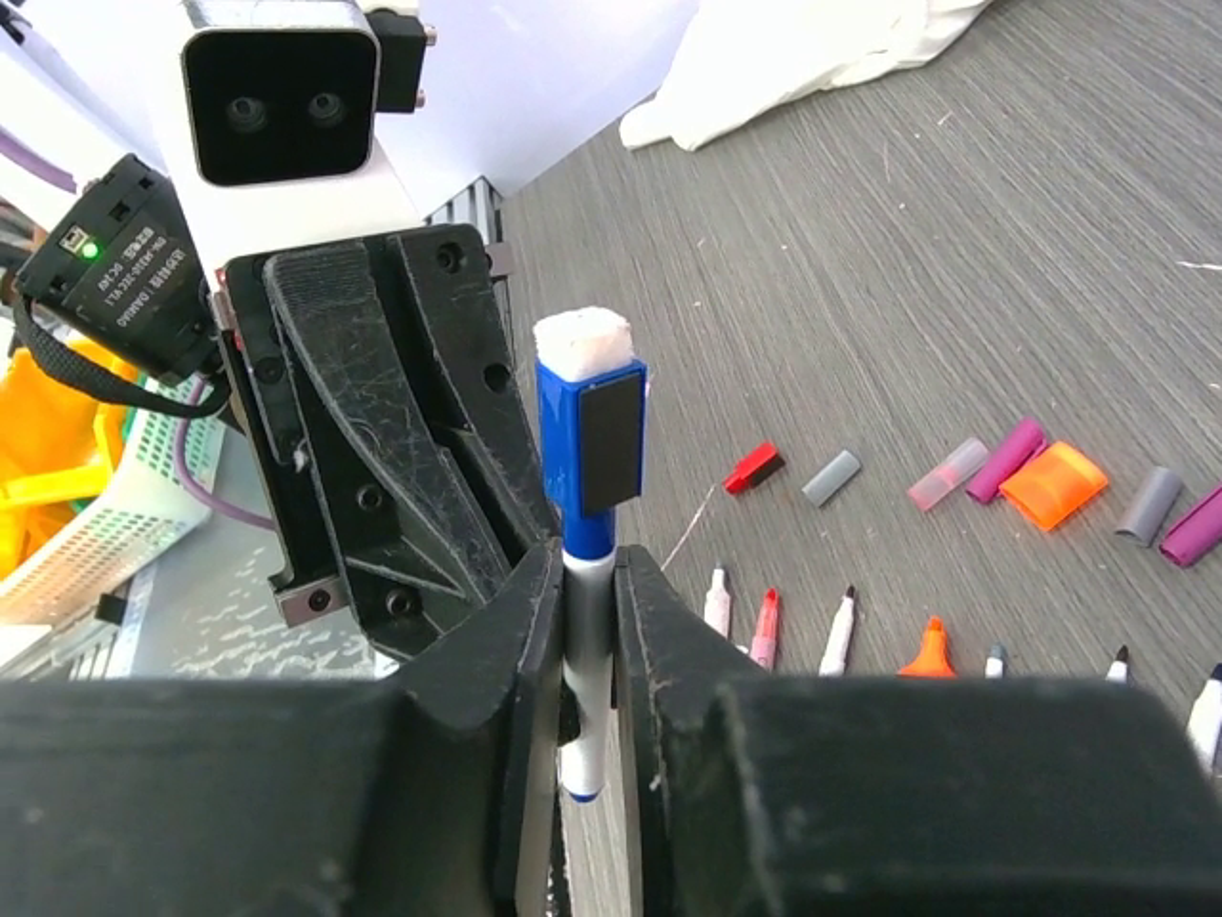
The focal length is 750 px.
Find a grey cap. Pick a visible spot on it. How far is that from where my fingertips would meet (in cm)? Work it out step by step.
Where the fingertips would meet: at (589, 557), depth ≈ 14.9 cm
Grey cap: at (1159, 488), depth ≈ 28.9 cm
Ahead = object depth − fingertip depth = 28.9 − 14.9 = 14.0 cm
Right of the fingertips ≈ 22.0 cm
Down from the fingertips ≈ -1.0 cm
Total distance = √(ahead² + right² + down²) = √(14.0² + 22.0² + (-1.0)²) = 26.1 cm
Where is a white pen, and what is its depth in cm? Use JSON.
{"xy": [837, 644], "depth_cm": 33.5}
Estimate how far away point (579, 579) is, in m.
0.13
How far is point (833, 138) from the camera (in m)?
0.50
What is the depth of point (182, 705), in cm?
3.4
